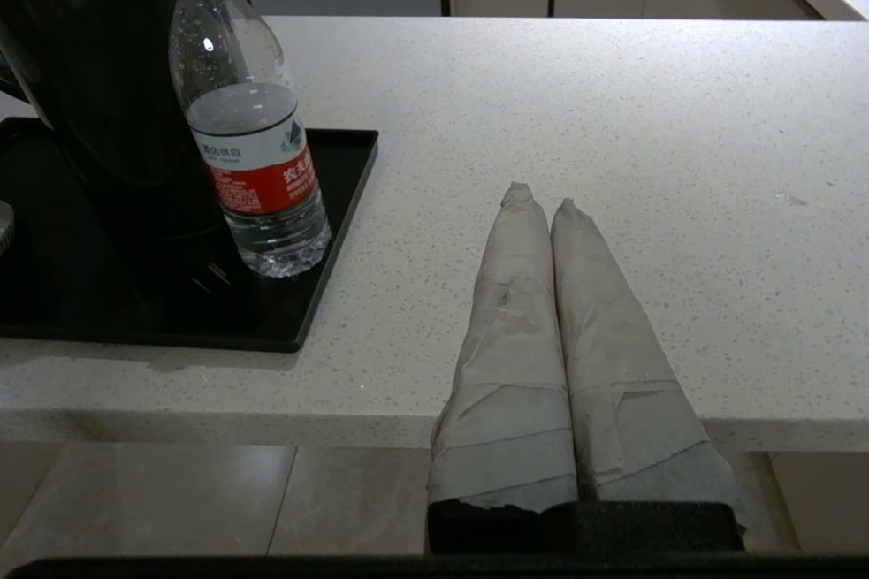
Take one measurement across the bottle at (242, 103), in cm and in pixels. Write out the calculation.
Actual span ≈ 6.2 cm
Opposite edges: (188, 121), (293, 87)
Apparent span = √((293 - 188)² + (121 - 87)²) = 110 px
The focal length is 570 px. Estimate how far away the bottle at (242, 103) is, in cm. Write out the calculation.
Distance = focal length × actual span / apparent span = 570 × 6.2 / 110 = 32.1 cm
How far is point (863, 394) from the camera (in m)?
0.343
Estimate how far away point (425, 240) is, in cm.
44.0
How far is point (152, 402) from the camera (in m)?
0.335
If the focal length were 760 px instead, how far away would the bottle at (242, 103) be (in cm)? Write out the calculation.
Distance = focal length × actual span / apparent span = 760 × 6.2 / 110 = 42.8 cm
